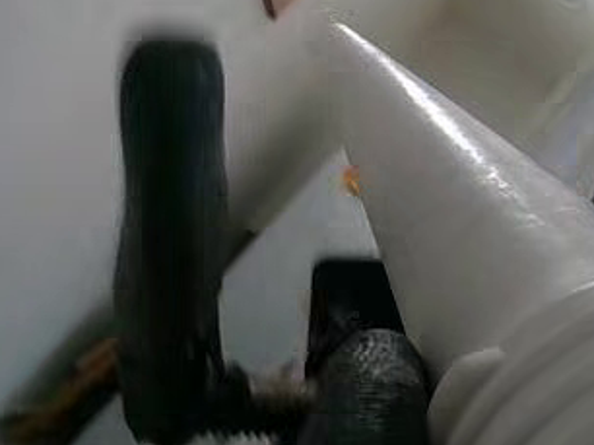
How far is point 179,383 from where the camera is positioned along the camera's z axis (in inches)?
5.28

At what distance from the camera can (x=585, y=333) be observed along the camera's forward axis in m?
0.067

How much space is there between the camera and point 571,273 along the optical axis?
0.258ft

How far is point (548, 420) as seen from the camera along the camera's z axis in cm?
6.6

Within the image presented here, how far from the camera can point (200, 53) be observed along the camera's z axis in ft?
0.411

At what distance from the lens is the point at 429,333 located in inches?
3.58

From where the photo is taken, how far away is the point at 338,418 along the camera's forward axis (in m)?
0.072

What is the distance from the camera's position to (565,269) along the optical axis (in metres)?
0.080
